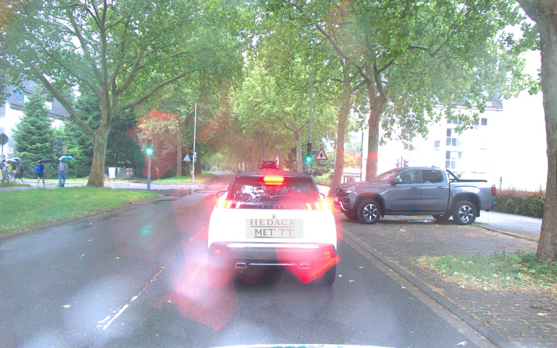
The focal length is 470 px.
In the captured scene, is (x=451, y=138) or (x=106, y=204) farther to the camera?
(x=451, y=138)

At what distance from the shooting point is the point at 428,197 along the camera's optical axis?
599 inches

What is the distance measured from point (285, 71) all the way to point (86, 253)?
85.0ft

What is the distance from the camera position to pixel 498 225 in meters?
14.7

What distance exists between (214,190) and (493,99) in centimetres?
1801

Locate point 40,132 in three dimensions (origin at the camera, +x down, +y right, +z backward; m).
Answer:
(-3.77, -24.97, -48.13)

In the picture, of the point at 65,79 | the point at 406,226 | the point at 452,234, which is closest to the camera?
the point at 452,234

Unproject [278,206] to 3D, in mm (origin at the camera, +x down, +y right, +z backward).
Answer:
(431, -59, -5941)

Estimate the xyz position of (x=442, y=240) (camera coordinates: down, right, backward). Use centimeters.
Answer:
(160, 386, -1134)

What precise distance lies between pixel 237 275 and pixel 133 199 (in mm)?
16493

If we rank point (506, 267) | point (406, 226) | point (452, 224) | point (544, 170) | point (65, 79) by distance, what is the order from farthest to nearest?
point (65, 79) → point (544, 170) → point (452, 224) → point (406, 226) → point (506, 267)

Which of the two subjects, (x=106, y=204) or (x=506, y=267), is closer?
(x=506, y=267)

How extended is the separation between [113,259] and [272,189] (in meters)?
3.68

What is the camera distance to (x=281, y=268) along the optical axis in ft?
19.3

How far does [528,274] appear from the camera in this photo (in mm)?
6979

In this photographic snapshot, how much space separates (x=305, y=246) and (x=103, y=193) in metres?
19.5

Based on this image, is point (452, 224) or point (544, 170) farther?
point (544, 170)

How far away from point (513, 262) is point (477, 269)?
24.0 inches

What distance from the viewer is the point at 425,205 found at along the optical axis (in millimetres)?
15242

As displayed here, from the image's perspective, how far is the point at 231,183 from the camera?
19.7 feet

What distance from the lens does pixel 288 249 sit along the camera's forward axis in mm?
5927

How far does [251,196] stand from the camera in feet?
19.6

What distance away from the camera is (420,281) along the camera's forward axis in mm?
6654
